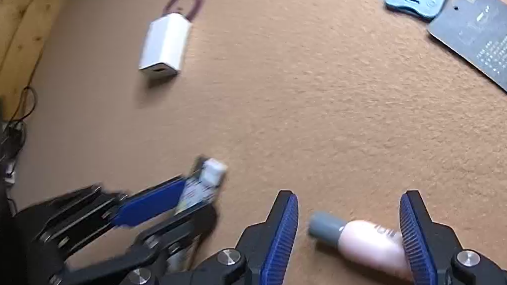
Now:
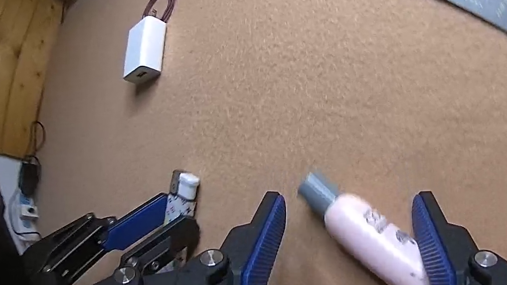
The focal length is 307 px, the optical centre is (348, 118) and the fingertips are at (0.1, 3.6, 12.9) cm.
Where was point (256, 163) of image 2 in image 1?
[272, 180]
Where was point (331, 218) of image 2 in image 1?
[344, 239]
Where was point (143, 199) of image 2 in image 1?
[158, 180]
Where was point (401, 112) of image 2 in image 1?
[416, 156]
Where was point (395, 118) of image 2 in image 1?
[410, 161]
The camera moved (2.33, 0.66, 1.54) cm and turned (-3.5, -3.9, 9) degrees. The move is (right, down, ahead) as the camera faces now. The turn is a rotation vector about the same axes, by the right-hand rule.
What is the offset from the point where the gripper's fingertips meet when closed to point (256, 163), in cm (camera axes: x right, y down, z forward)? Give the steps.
Match in image 1: (272, 180)
Lens distortion: small
Without the rotation = (272, 180) rotated by (3.5, 3.9, -9) degrees = (303, 169)
Disparity in x = 303 - 256 = 47 px
Pixels from centre = 303 - 348 = -45 px
Depth = (focal length · move right - pixels from centre · move ahead) / disparity = (307 · 2.33 - (-45) · 1.54) / 47 = (715.31 - (-69.3)) / 47 = 784.61 / 47 = 16.7 cm
Right of the camera ≈ -5.2 cm
Down from the camera ≈ 2.6 cm
From the fingertips = (right, down, depth) - fingertips = (-5.2, 2.6, 16.7) - (0.1, 3.6, 12.9) = (-5.3, -1.0, 3.8) cm
Would the fingertips close on that exact spot? no
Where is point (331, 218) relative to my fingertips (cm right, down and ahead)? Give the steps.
Match in image 1: (344, 239)
Lens distortion: small
Without the rotation = (344, 239) rotated by (3.5, 3.9, -9) degrees = (382, 216)
Disparity in x = 382 - 331 = 51 px
Pixels from centre = 382 - 348 = 34 px
Depth = (focal length · move right - pixels from centre · move ahead) / disparity = (307 · 2.33 - 34 · 1.54) / 51 = (715.31 - 52.36) / 51 = 662.95 / 51 = 13.0 cm
Right of the camera ≈ -0.7 cm
Down from the camera ≈ 4.4 cm
From the fingertips = (right, down, depth) - fingertips = (-0.7, 4.4, 13.0) - (0.1, 3.6, 12.9) = (-0.8, 0.8, 0.1) cm
Would the fingertips close on that exact spot? yes
